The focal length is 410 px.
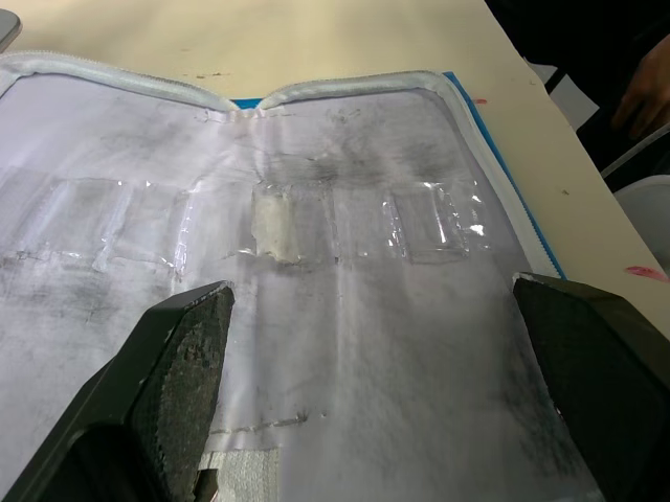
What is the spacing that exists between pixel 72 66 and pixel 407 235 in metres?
0.147

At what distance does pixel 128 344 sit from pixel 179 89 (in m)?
0.130

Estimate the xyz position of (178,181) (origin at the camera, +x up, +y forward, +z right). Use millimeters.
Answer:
(21, 128, -49)

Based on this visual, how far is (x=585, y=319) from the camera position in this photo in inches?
2.83

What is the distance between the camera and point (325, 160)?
140 mm

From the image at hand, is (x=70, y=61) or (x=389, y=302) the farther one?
(x=70, y=61)

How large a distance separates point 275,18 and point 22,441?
0.247 metres

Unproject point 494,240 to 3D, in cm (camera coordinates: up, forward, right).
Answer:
(0.2, 11.4, 4.3)

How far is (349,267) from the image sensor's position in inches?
4.32

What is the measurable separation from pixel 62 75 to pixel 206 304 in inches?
5.52

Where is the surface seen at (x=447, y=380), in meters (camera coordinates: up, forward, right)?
(-0.029, 0.092, 0.025)

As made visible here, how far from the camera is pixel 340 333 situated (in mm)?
95

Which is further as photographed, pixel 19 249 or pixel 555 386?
pixel 19 249

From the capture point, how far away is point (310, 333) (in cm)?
9.9

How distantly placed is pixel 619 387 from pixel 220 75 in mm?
200

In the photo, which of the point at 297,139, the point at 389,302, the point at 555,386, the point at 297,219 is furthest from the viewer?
the point at 297,139

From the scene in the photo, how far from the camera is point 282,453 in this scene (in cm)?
8.4

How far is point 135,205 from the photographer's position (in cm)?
11.7

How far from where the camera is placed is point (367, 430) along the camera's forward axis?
82mm

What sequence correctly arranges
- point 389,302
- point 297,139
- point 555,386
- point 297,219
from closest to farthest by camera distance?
point 555,386 → point 389,302 → point 297,219 → point 297,139

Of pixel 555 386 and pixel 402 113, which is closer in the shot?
pixel 555 386

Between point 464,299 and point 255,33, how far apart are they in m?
0.206

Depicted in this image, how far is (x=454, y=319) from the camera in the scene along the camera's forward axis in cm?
10.1
